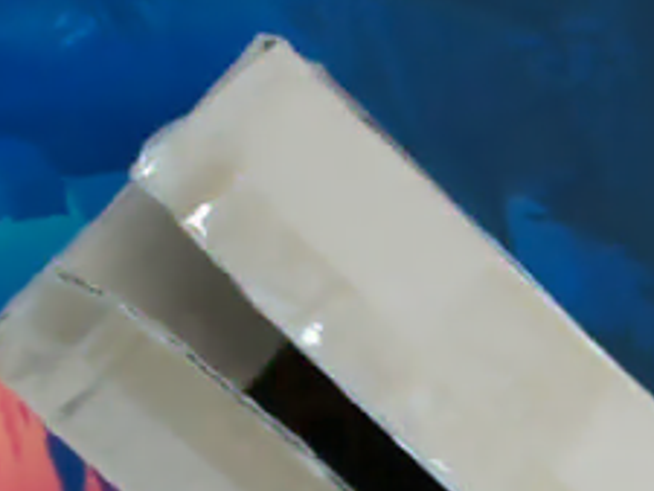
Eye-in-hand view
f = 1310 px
Operator: which is nearer, the spot at pixel (597, 315) or the spot at pixel (50, 289)
Robot: spot at pixel (50, 289)
Operator: Determine the distance from the spot at pixel (50, 289) to the spot at pixel (420, 384). Measure in millimeters. Number only.
Robot: 94
Operator: I'd like the distance from the camera to the spot at pixel (562, 193). Measure in millimeters. Number only.
Robot: 474
Operator: The spot at pixel (495, 117) from the spot at pixel (597, 315), distance, in millimeters? Number only.
Robot: 82
Operator: Camera distance of the spot at pixel (495, 117), in millimeters? Number only.
Robot: 473
